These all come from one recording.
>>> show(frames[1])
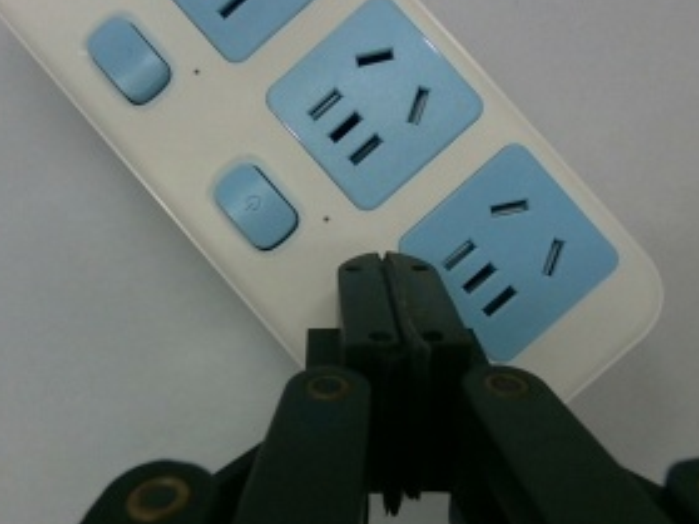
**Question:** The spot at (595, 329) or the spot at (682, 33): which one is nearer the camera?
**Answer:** spot at (595, 329)

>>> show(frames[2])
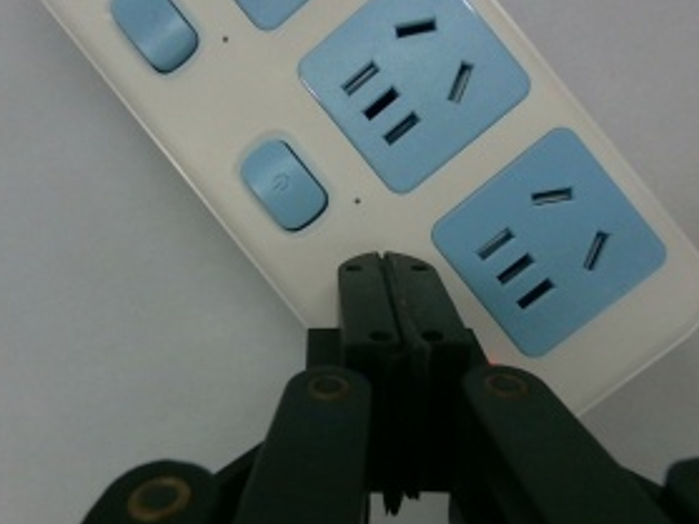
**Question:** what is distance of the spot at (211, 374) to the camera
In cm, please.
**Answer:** 14.5

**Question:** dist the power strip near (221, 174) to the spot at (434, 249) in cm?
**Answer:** 4.6

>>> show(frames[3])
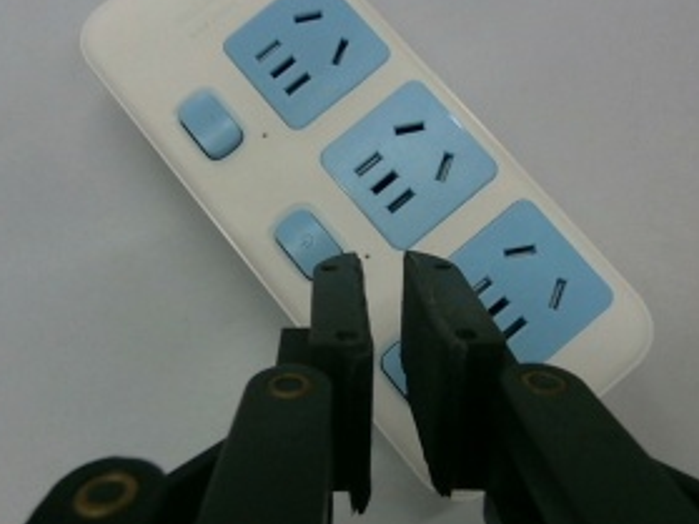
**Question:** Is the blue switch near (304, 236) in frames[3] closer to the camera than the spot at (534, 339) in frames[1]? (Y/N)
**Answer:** N

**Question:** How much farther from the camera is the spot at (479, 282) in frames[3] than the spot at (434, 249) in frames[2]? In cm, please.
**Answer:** 2.7

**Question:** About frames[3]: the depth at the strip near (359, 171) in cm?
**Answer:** 14.1

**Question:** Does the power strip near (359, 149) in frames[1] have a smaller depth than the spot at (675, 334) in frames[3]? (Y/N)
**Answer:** Y

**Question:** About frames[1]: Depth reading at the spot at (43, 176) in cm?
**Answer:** 14.6

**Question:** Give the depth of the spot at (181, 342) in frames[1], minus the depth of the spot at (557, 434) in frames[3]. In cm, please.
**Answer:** 8.3

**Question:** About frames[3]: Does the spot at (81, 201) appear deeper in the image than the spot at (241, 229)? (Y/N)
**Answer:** Y

